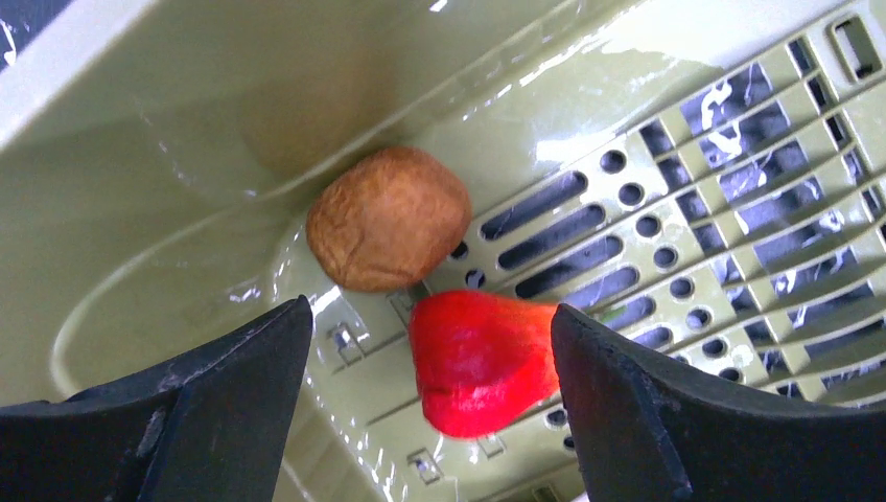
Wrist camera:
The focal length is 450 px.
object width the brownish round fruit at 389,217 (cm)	6.3
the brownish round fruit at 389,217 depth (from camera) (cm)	16.4
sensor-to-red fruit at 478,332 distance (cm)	16.7
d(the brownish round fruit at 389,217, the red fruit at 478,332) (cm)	5.3
